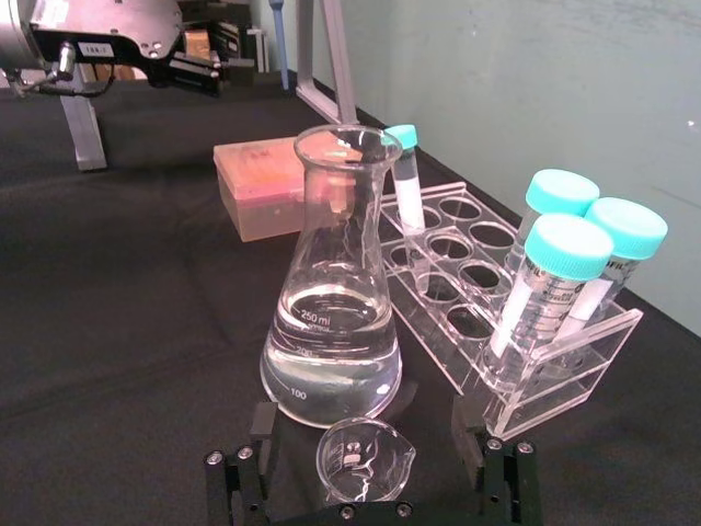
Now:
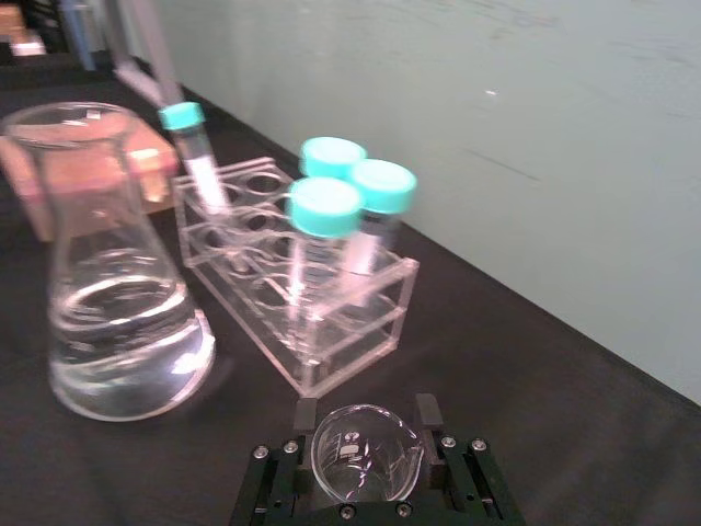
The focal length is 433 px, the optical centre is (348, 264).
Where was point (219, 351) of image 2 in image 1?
[404, 372]
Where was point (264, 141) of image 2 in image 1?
[434, 163]
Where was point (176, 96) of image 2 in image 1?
[353, 115]
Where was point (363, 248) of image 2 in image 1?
[591, 293]
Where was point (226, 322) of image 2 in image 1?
[408, 342]
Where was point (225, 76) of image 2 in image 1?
[380, 94]
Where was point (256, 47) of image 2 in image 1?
[418, 68]
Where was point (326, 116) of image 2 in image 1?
[483, 140]
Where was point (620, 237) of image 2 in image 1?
out of view
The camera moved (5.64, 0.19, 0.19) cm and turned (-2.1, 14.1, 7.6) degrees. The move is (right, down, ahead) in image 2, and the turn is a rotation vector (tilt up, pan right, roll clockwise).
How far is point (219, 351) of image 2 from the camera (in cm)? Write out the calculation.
Match in image 1: (404, 372)
Lens distortion: small
Corrected for the turn = (404, 372) rotated by (2.1, -14.1, -7.6) degrees = (310, 354)
Parallax in x = 310 − 219 = 91 px
Pixels from centre = 310 − 348 = -38 px
Depth = (focal length × move right − pixels from centre × move ahead) / parallax = (433 × 5.64 − (-38) × 0.19) / 91 = (2442.12 − (-7.22)) / 91 = 2449.34 / 91 = 26.9 cm
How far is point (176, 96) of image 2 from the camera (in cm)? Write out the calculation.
Match in image 1: (353, 115)
Lens distortion: small
Corrected for the turn = (353, 115) rotated by (2.1, -14.1, -7.6) degrees = (222, 100)
Parallax in x = 222 − 176 = 46 px
Pixels from centre = 222 − 348 = -126 px
Depth = (focal length × move right − pixels from centre × move ahead) / parallax = (433 × 5.64 − (-126) × 0.19) / 46 = (2442.12 − (-23.94)) / 46 = 2466.06 / 46 = 53.6 cm
